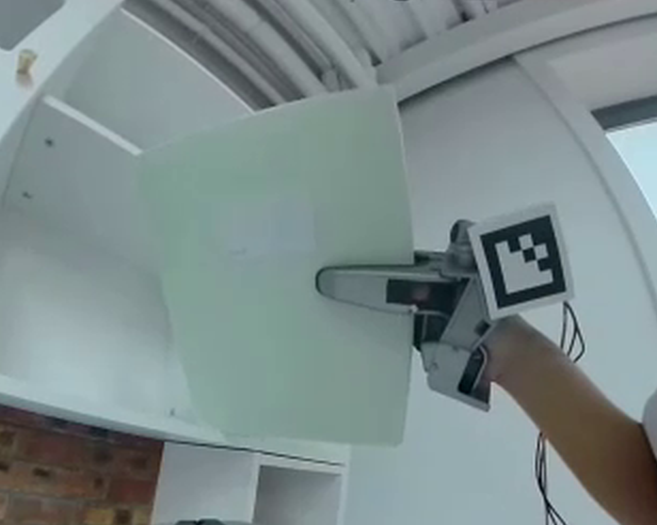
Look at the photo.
lens-to-pixel (x=357, y=274) distance (centimeters)	27
shallower of pixel (x=188, y=259) and pixel (x=69, y=348)	pixel (x=188, y=259)
pixel (x=188, y=259) to pixel (x=357, y=274) straight line (centimeters)	16
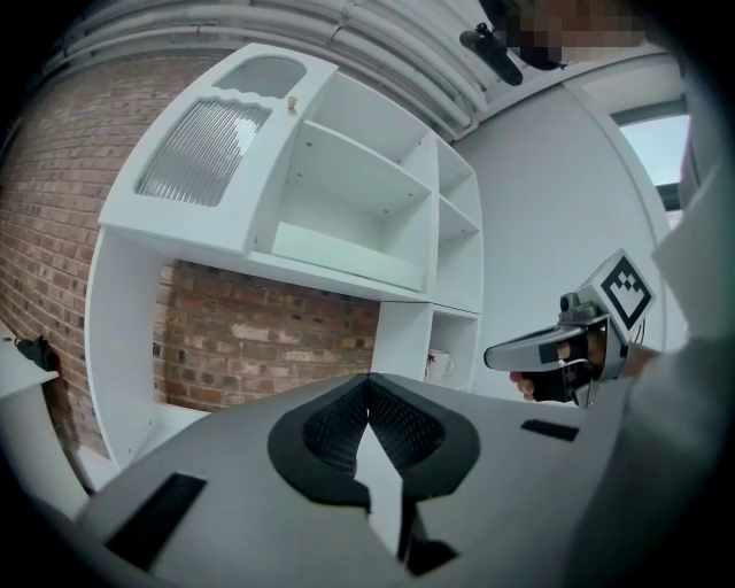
lens-to-pixel (x=415, y=304) distance (centimeters)	47
shallower of pixel (x=327, y=323) and pixel (x=248, y=193)	pixel (x=248, y=193)
pixel (x=242, y=293) to pixel (x=248, y=193) straight line (centimeters)	37
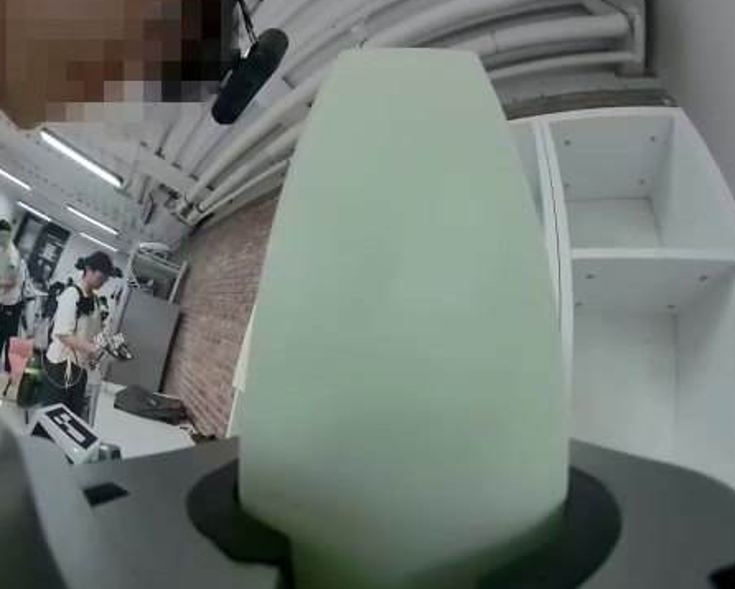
lens-to-pixel (x=554, y=111) distance (centimeters)	70
shallower of pixel (x=546, y=111) and pixel (x=317, y=88)	pixel (x=546, y=111)
pixel (x=206, y=150) to pixel (x=554, y=111) straight line (centimeters)	275
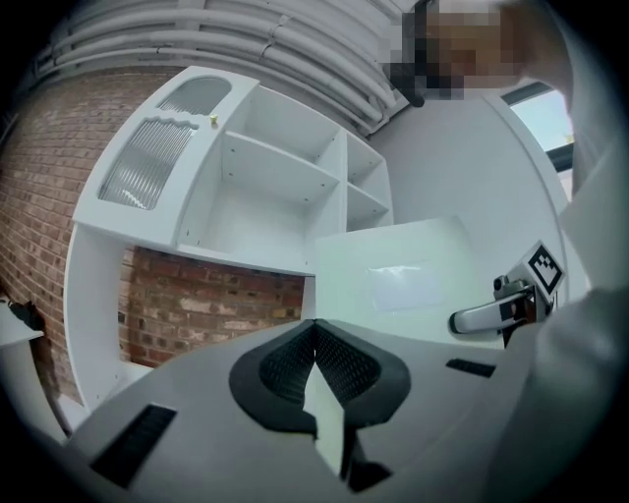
lens-to-pixel (x=221, y=324) distance (centimeters)	49
pixel (x=257, y=139) to pixel (x=218, y=218) straight line (centimeters)	43
